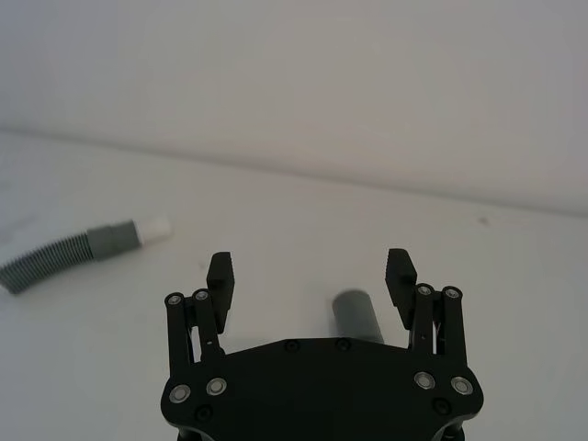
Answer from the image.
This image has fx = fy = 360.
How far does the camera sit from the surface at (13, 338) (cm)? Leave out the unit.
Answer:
23.4
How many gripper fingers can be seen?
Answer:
Two
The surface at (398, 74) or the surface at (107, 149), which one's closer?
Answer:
surface at (398, 74)
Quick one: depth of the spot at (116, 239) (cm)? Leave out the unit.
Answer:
29.5
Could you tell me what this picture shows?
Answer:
A black two-fingered gripper faces a pale surface with a grey ribbed hose with a white tip on the left and a grey cylindrical object near the fingers.
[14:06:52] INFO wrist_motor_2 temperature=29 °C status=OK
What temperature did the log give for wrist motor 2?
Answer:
29 °C
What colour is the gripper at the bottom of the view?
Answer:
Black
